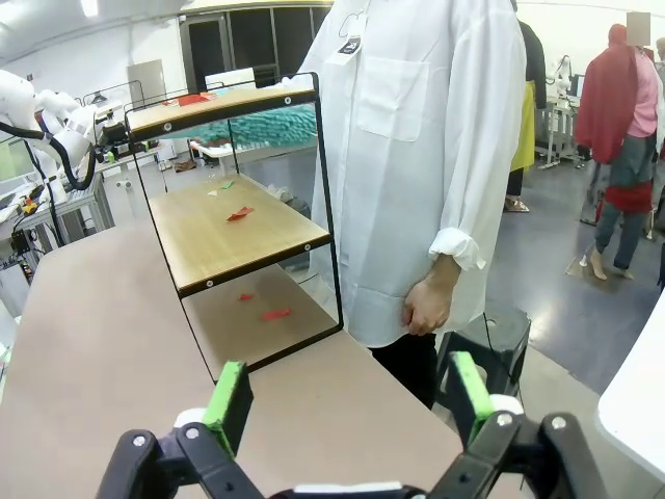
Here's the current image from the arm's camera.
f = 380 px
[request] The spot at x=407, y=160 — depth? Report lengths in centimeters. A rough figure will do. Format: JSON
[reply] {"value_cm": 58}
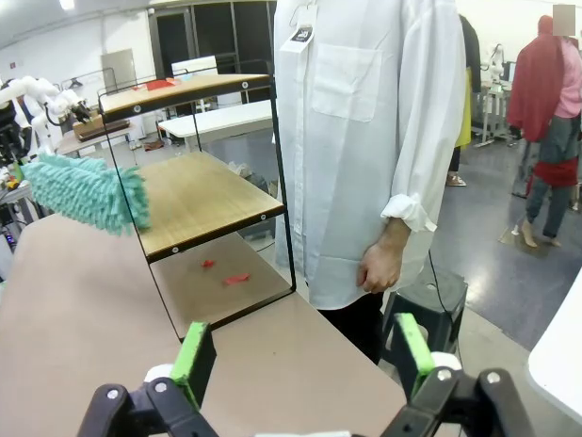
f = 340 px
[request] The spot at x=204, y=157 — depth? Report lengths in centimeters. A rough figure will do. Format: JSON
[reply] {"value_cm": 73}
